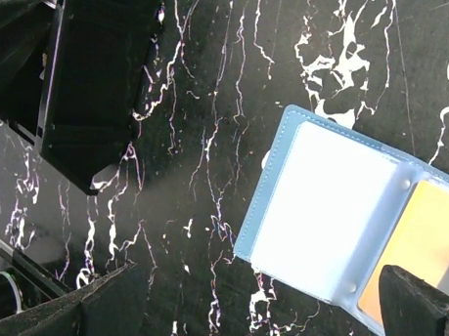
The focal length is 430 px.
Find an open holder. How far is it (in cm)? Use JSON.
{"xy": [327, 219], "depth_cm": 24.5}
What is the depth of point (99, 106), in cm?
31.9
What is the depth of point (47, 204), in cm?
45.2
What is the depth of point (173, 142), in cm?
33.4
